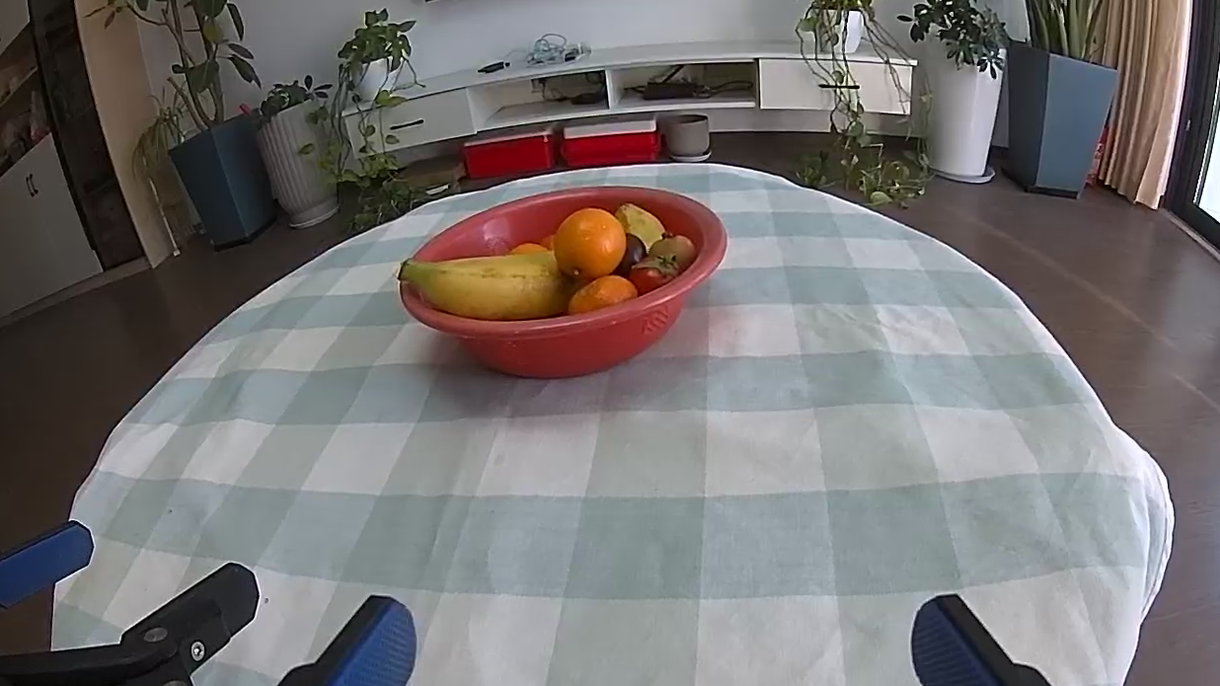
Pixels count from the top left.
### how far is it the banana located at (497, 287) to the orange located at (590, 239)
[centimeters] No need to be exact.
around 5 cm

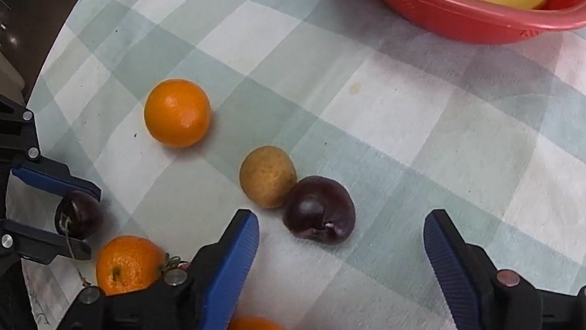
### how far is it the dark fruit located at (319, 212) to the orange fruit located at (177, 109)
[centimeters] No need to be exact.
around 9 cm

